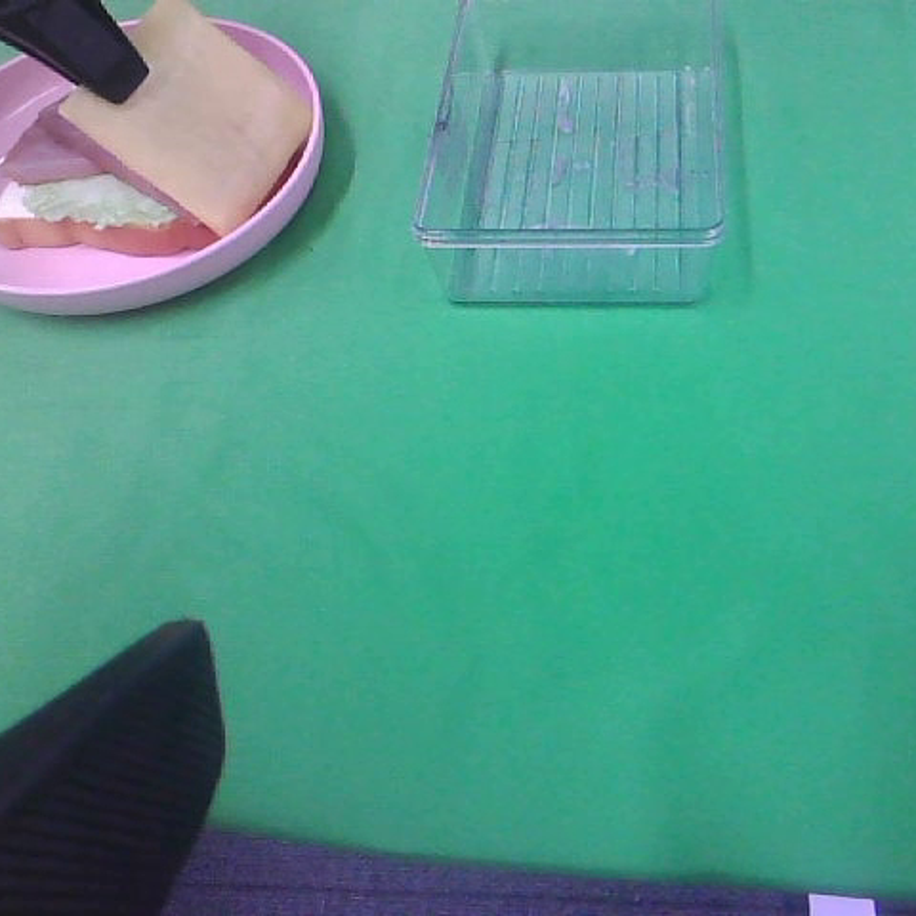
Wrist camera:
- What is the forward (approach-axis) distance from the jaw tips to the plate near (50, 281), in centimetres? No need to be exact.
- 35 centimetres
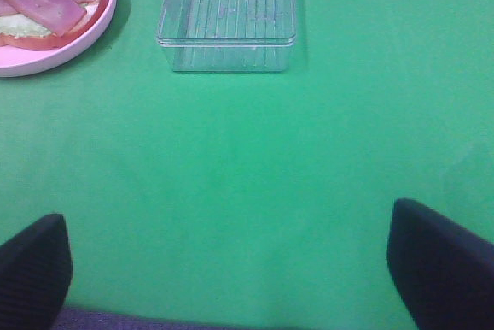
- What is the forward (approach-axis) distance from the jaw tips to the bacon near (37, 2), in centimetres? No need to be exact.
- 38 centimetres
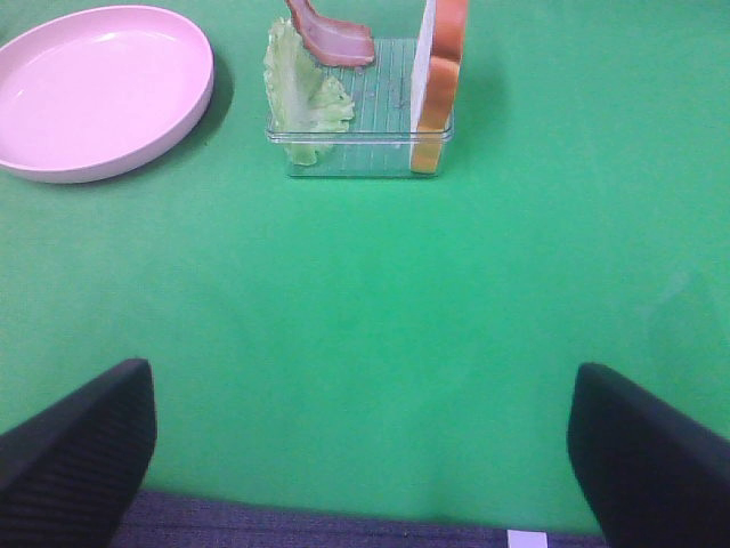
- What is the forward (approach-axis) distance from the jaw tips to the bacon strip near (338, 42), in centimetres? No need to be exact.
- 42 centimetres
